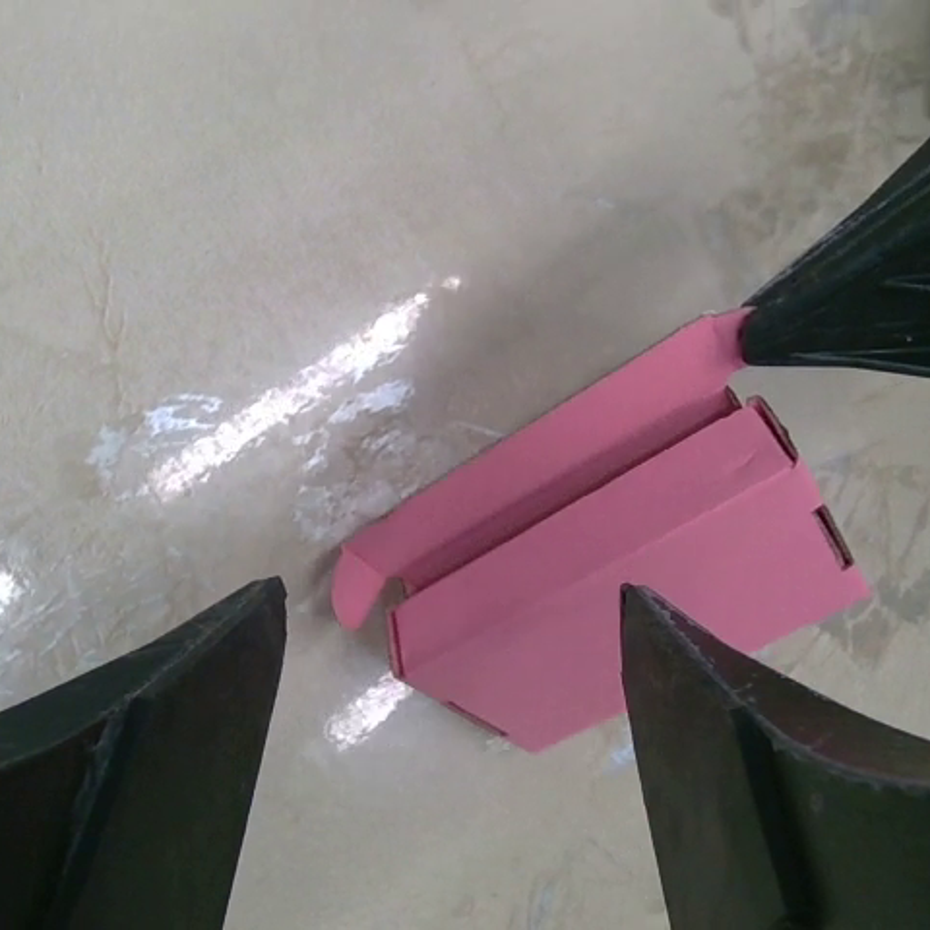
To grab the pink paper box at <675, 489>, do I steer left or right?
right
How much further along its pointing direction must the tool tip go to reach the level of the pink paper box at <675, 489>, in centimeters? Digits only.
4.9
